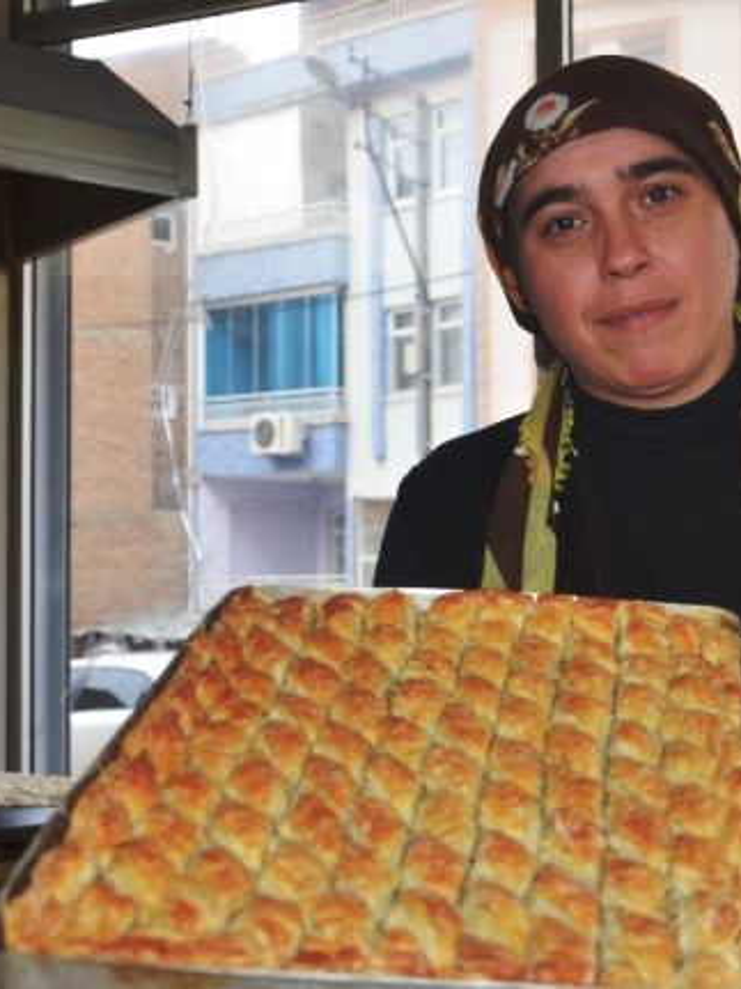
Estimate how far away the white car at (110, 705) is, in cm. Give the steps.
Endpoints: (171, 650), (72, 776)
Real size ≈ 40.9 cm
Size in the image = √((171 − 72)² + (776 − 650)²) = 160 px
Focal length ≈ 1620 px
Distance from the camera = focal length × real size ÷ size in the image = 1620 × 40.9 ÷ 160 = 414.1 cm
